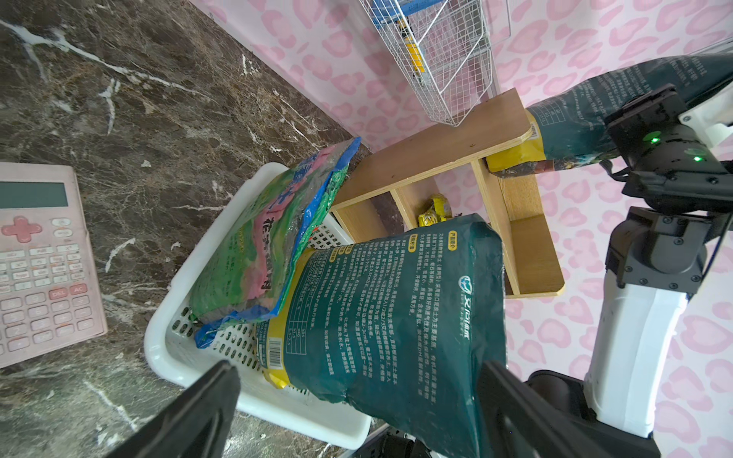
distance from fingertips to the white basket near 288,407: 27.6 cm
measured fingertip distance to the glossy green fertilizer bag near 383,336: 13.8 cm
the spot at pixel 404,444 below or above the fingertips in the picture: below
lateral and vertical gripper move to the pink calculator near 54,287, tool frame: 27.7 cm left / 6.2 cm down
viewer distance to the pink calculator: 23.3 cm
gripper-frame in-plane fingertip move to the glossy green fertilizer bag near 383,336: 2.2 cm right / 9.4 cm down
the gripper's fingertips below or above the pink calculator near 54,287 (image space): below
